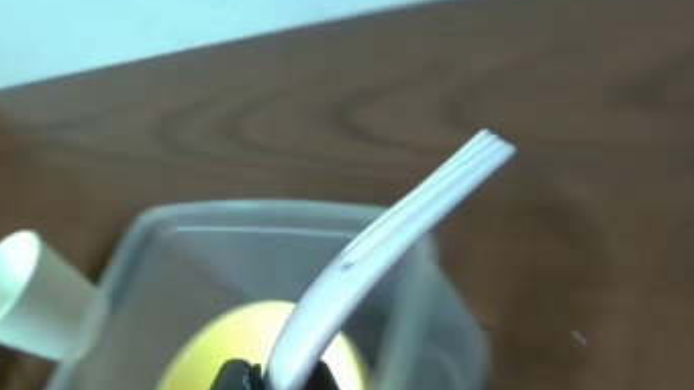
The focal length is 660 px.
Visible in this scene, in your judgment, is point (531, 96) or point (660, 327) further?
point (531, 96)

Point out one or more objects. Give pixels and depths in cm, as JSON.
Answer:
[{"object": "container", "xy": [113, 309], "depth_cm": 33.1}, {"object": "fork", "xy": [368, 268], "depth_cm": 10.3}]

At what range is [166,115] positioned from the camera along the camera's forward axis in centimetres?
59.6

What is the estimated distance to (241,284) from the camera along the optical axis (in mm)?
383

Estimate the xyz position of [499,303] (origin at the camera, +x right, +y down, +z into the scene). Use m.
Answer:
(0.072, 0.052, 0.333)

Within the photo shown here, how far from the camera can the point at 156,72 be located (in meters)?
0.652

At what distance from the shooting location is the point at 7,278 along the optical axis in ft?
1.482

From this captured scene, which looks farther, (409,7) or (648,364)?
(409,7)

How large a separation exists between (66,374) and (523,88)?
0.295 metres

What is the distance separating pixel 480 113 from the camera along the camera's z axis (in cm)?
40.5

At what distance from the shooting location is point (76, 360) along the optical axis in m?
0.317

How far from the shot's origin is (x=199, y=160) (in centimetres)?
52.9

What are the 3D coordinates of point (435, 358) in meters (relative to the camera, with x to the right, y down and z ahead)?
(0.034, 0.063, 0.265)

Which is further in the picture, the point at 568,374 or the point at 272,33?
the point at 272,33

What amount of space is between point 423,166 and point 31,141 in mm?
522

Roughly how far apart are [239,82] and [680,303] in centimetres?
37.8

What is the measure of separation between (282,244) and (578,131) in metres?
0.170

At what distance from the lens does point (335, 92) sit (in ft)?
1.591
